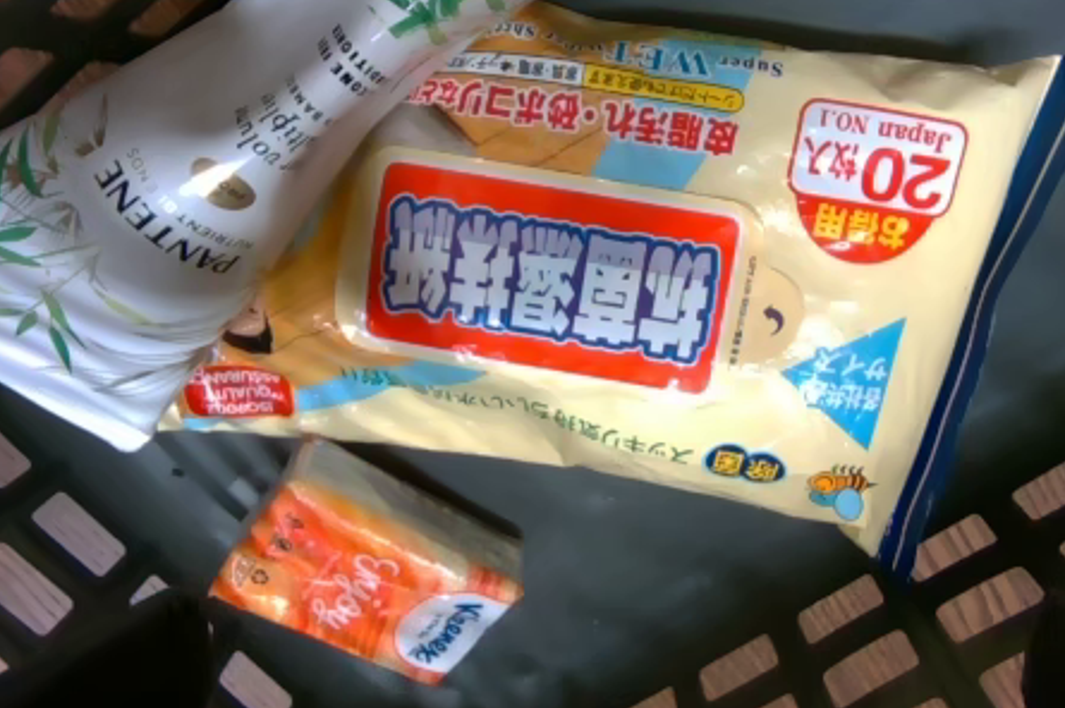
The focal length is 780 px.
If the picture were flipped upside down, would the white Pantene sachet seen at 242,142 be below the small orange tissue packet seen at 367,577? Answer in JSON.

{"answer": "yes"}

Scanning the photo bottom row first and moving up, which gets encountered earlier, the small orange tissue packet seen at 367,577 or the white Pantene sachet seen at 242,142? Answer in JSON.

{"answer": "the small orange tissue packet"}

